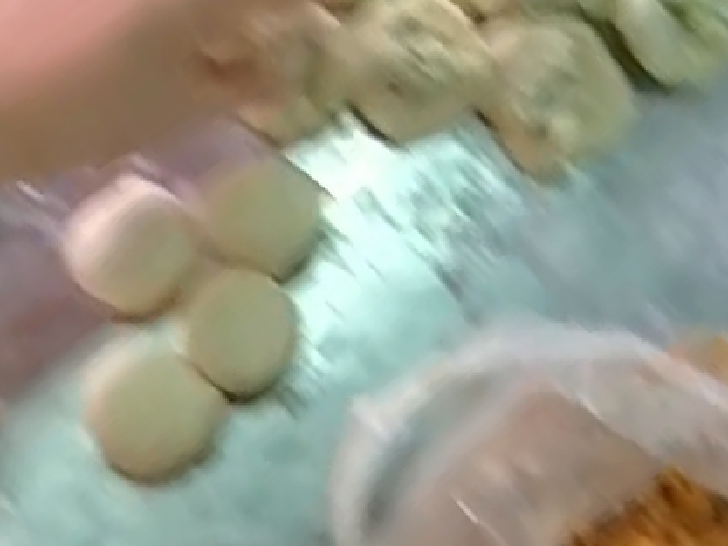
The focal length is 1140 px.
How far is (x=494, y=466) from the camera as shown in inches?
14.20

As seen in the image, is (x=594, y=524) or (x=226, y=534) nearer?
(x=594, y=524)

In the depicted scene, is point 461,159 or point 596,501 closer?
point 596,501

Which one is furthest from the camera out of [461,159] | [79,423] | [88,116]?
[461,159]

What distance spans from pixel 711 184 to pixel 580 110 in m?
0.060

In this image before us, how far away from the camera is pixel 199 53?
1.194 feet

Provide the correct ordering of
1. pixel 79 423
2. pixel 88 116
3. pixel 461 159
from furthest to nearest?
pixel 461 159
pixel 79 423
pixel 88 116

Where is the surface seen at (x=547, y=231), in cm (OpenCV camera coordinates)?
(7.2, -1.6, 44.9)

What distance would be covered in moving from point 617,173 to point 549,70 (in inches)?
1.96

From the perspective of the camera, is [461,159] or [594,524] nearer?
[594,524]

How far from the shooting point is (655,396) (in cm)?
37.4

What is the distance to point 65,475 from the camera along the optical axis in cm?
42.4

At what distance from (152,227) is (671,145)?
0.670 feet

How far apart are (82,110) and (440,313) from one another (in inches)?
6.50

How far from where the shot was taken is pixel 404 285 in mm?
443

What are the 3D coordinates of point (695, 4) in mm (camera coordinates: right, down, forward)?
(128, -104, 443)

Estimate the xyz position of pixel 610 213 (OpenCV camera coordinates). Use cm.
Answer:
(9.6, -2.3, 44.9)

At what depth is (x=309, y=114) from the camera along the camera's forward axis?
0.456 metres

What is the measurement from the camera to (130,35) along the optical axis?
1.118 ft

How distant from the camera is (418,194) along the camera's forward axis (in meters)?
0.456

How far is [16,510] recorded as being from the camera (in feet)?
1.392

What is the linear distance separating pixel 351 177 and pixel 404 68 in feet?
0.160

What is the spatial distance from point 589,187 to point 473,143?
0.049 metres
